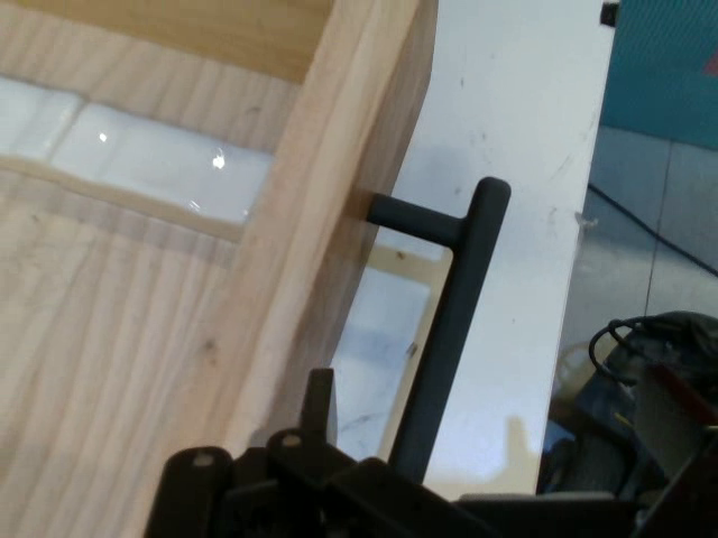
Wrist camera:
**Tell me which of the point at (435, 84) and the point at (347, 258) sits nearer to the lens. Reply in plain English.**
That would be the point at (347, 258).

**I need the actual distance from the handle @ (454, 304) to the point at (30, 186), not the on-screen one. (Unit: cm) Round it. Reply in plain English.**
Roughly 23 cm.

**How far back from the lens is the point at (481, 398)? (Unit: cm) Round it. Reply in plain English.**
It's roughly 33 cm from the lens.

